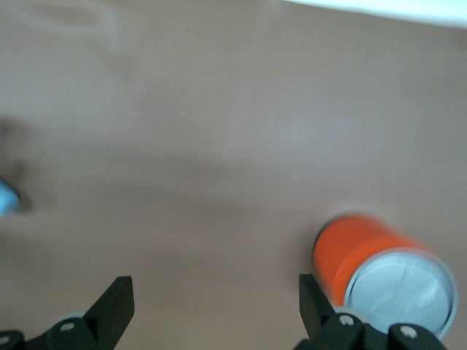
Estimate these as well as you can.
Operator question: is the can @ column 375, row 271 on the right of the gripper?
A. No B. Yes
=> B. Yes
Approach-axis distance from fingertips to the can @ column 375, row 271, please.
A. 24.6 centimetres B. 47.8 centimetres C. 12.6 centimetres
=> A. 24.6 centimetres
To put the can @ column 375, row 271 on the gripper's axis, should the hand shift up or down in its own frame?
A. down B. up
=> A. down
